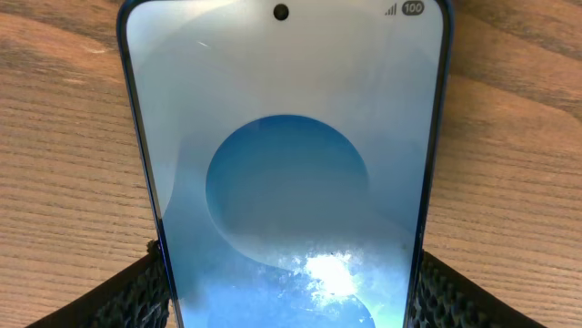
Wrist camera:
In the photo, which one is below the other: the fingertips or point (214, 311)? Point (214, 311).
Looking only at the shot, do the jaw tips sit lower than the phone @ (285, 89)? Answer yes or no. Yes.
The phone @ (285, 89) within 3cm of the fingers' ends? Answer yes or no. No.
